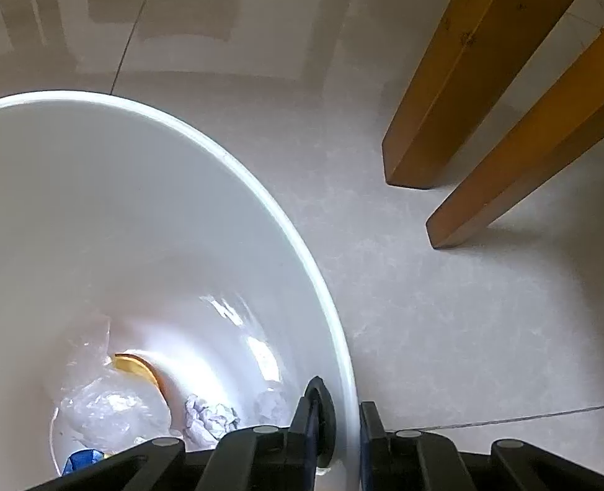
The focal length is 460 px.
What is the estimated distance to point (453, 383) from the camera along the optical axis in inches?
16.32

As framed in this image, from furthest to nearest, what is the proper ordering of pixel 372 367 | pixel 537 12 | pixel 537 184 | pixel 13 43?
pixel 13 43 → pixel 372 367 → pixel 537 184 → pixel 537 12

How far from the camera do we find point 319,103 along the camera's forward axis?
534 mm

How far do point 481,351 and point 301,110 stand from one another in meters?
0.337

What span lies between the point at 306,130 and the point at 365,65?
0.150 meters

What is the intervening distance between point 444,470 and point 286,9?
0.665 m

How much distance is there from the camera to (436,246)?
0.467 meters

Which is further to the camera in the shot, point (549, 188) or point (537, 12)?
point (549, 188)

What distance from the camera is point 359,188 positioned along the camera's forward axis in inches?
19.26

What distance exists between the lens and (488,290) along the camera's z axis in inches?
18.21

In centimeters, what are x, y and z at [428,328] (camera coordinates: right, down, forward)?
(12.4, 8.0, 43.4)

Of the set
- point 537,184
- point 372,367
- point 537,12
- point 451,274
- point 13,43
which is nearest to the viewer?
point 537,12

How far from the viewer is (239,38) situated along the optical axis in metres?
0.566

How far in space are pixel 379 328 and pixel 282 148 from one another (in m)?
0.222

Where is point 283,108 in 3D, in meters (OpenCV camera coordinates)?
(-0.024, -0.162, 0.522)

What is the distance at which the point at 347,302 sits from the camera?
433 mm

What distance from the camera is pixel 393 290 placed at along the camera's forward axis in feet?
1.460

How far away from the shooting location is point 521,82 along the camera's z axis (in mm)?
638

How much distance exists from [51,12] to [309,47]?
0.403 metres

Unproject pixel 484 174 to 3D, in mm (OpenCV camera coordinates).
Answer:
(154, -64, 366)

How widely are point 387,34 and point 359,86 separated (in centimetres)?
13.6

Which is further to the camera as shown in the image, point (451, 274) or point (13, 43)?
point (13, 43)

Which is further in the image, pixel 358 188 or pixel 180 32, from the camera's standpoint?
pixel 180 32
